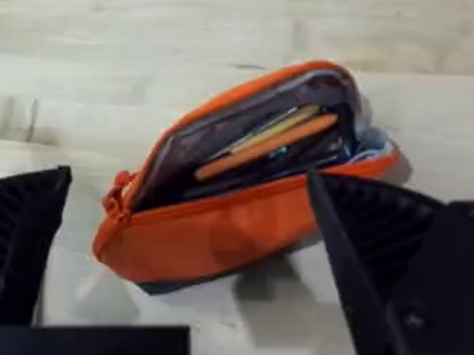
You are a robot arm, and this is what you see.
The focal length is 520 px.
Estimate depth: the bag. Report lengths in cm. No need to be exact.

~36cm

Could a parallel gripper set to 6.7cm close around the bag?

nope

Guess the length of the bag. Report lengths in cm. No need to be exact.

~22cm

